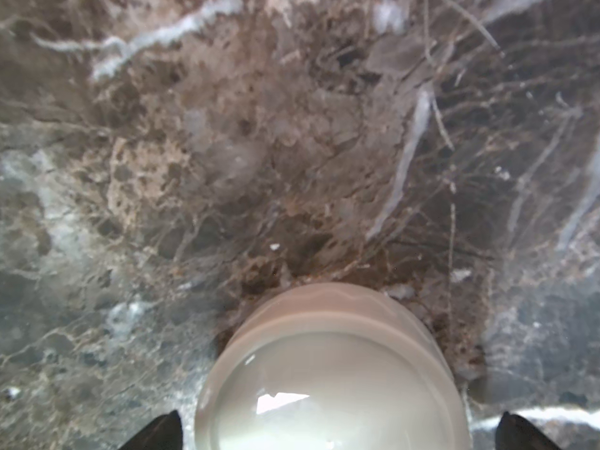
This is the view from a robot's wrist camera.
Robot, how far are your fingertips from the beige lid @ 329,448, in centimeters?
0.6
